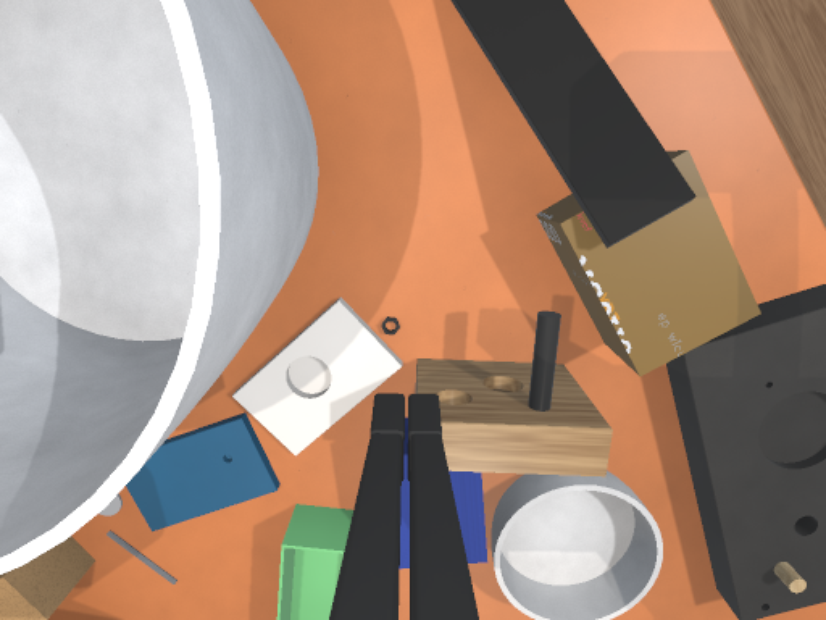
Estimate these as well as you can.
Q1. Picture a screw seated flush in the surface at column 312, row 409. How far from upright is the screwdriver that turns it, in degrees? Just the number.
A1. 0

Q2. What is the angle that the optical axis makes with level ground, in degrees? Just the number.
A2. 75

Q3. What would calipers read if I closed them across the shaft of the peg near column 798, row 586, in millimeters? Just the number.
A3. 10

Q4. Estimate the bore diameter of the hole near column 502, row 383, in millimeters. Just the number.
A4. 23

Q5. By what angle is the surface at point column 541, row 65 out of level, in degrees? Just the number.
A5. 22

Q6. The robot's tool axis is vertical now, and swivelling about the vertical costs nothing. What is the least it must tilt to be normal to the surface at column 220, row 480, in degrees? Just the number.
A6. 0

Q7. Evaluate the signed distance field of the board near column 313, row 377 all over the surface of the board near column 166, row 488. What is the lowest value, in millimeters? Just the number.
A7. 7

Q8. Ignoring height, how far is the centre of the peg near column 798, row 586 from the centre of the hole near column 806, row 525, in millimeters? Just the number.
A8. 32

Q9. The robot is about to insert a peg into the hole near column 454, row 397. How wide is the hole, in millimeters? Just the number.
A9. 19

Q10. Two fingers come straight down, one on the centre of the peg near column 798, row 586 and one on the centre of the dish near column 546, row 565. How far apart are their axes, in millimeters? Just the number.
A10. 128

